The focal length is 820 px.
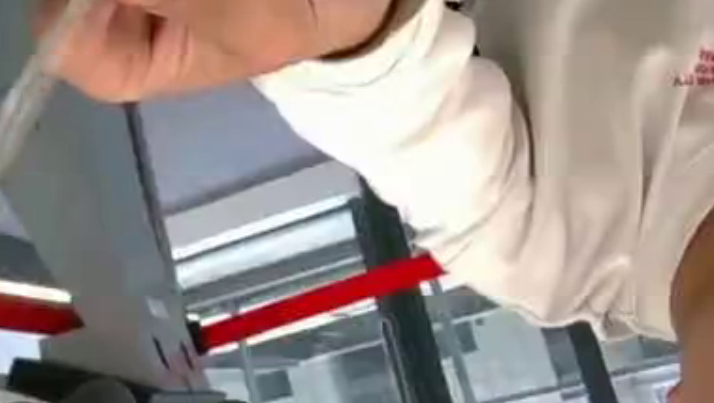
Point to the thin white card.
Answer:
[40,83]

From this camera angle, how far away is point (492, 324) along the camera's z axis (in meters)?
3.492

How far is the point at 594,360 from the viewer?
3.317m

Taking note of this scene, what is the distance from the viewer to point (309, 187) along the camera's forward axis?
360.4cm

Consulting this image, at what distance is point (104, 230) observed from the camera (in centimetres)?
116.1

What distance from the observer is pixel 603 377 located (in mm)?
3297

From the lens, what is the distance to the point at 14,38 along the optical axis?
124.0cm

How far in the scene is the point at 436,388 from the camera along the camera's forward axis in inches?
129.40

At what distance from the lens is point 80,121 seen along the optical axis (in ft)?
3.982
